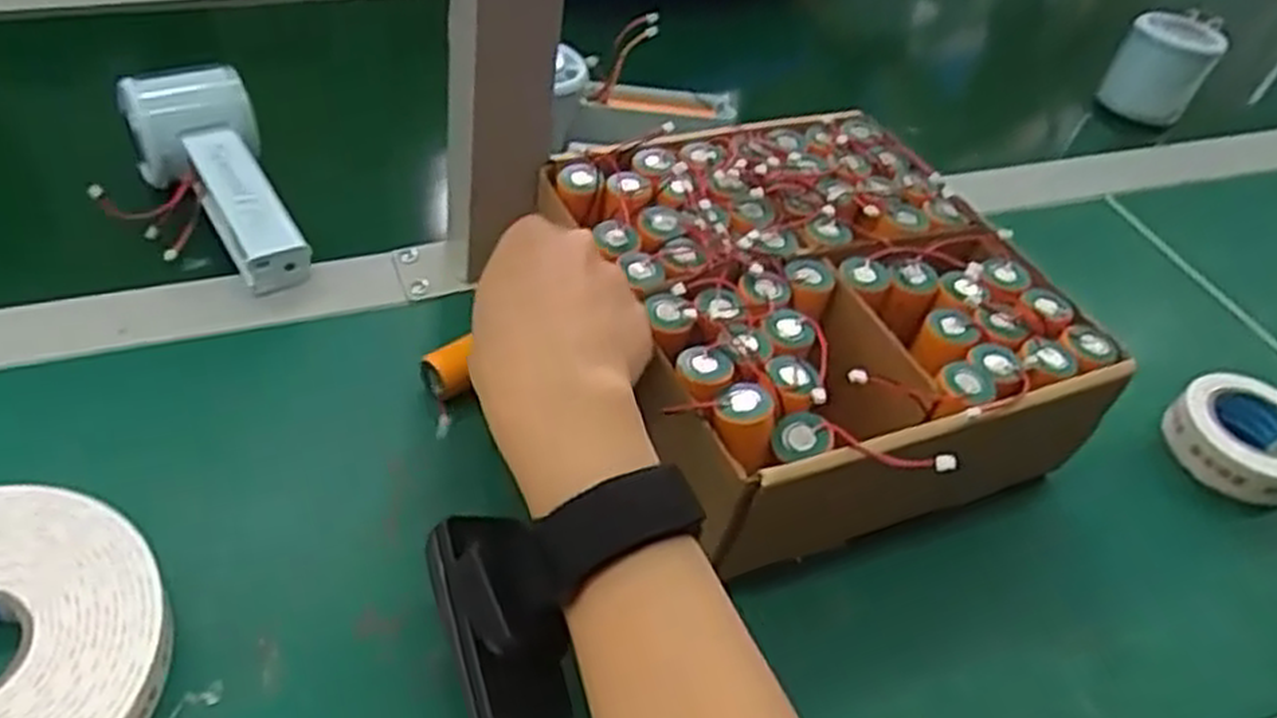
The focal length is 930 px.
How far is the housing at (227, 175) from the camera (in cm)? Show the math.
Edge pixels: (169, 72), (259, 295)
Real size: about 12.4 cm
Size in the image = sqrt((259 - 169)^2 + (295 - 72)^2) = 240 px
Depth = focal length * real size / size in the image = 930 * 12.4 / 240 = 48.0 cm
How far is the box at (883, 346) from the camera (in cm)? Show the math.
Edge pixels: (748, 123), (938, 513)
Real size: about 19.5 cm
Size in the image = sqrt((938 - 748)^2 + (513 - 123)^2) = 434 px
Depth = focal length * real size / size in the image = 930 * 19.5 / 434 = 41.8 cm
